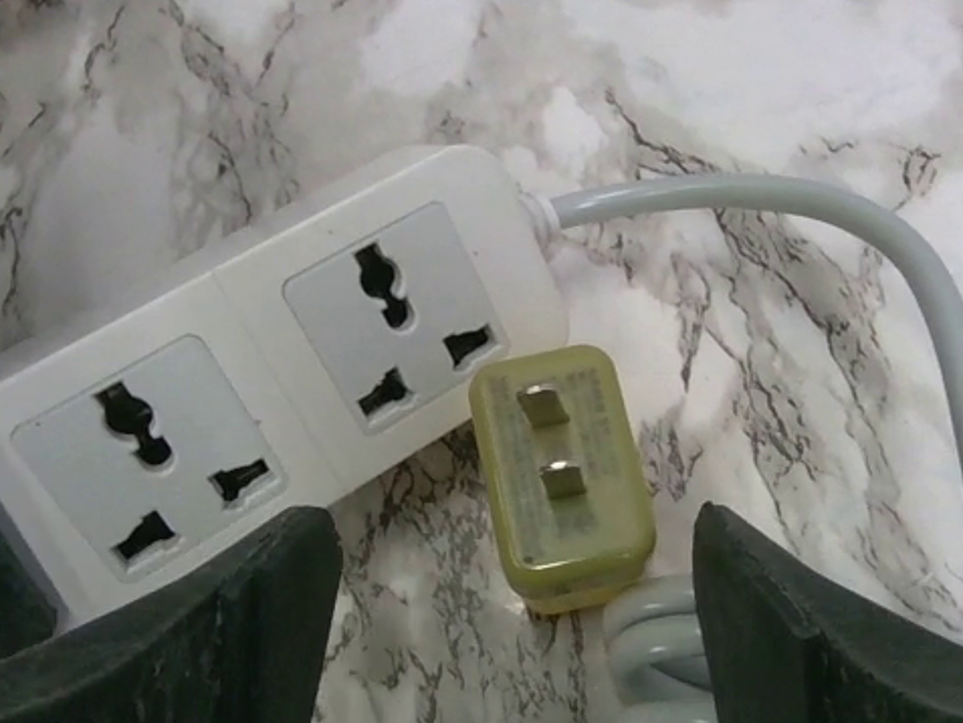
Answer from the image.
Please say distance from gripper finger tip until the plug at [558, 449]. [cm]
1.5 cm.
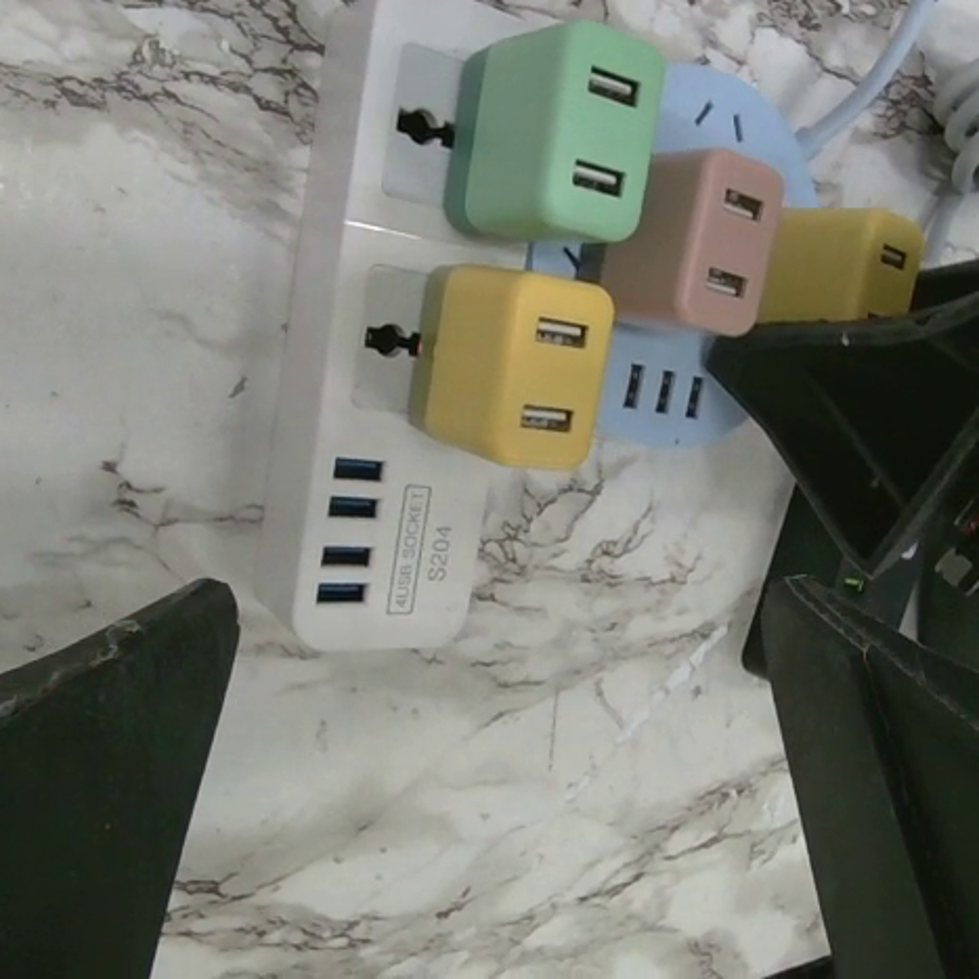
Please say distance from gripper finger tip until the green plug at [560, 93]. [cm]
10.0 cm.
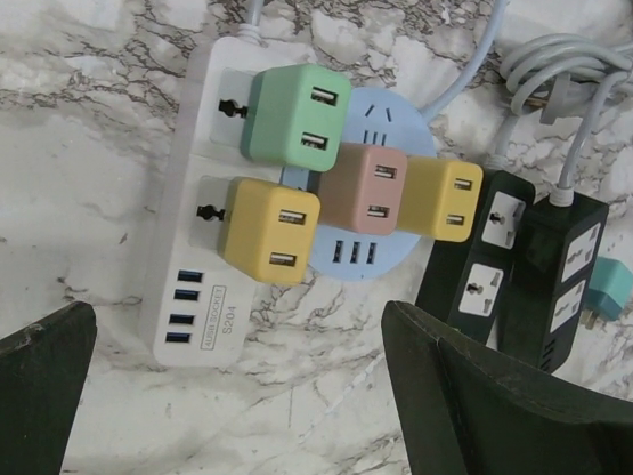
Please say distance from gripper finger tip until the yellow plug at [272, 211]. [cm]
6.0 cm.
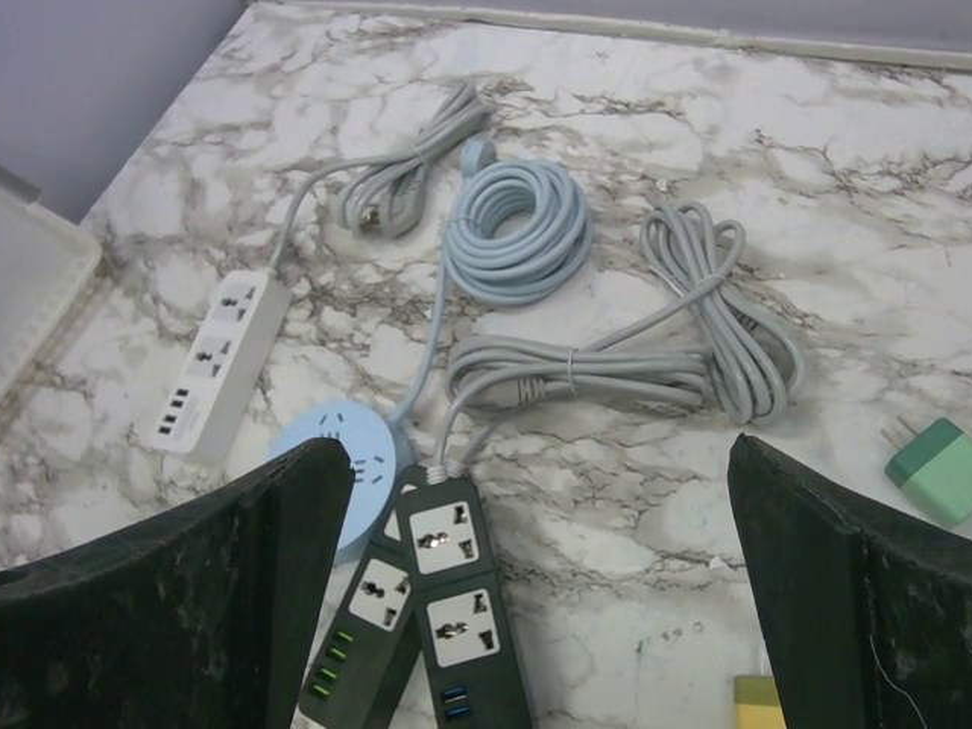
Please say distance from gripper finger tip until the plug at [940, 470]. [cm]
28.6 cm.
